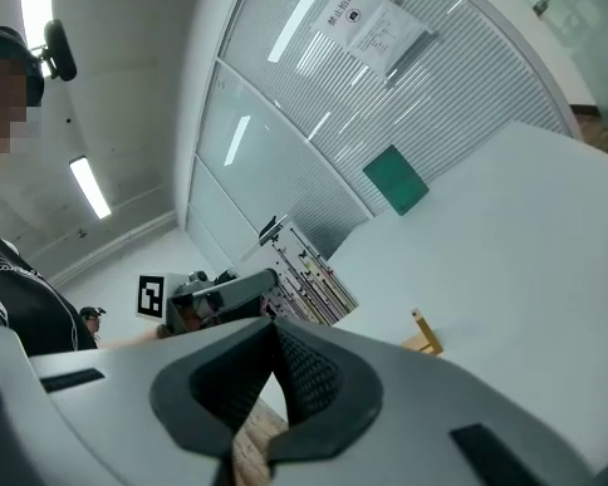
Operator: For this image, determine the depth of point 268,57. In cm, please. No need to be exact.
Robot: Roughly 86 cm.
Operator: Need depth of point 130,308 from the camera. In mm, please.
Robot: 2567 mm, roughly.
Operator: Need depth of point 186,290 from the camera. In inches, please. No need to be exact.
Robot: About 9 in.
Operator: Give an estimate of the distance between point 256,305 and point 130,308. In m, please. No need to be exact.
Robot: About 4.03 m, straight-line.
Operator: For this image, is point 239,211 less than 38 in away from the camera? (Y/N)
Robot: N
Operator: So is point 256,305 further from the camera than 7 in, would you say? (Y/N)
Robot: Y
